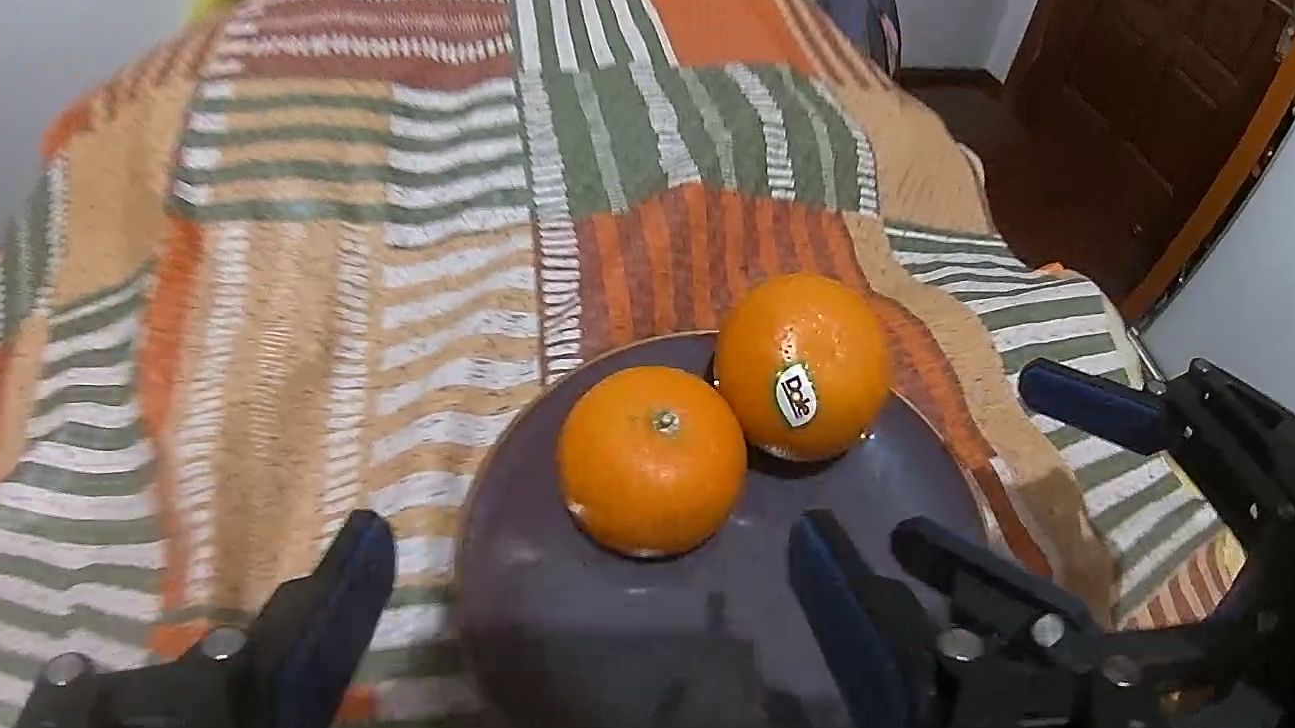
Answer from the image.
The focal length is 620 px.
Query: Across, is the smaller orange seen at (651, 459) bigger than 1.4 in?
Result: yes
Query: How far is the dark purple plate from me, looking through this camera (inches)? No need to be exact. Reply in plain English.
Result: The depth of the dark purple plate is 7 in.
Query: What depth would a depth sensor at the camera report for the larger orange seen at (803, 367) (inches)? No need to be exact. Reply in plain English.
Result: The camera sees the larger orange seen at (803, 367) at a depth of 8 in.
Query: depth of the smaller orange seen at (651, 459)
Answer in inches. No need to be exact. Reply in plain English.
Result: From the lens, the smaller orange seen at (651, 459) is about 7 in away.
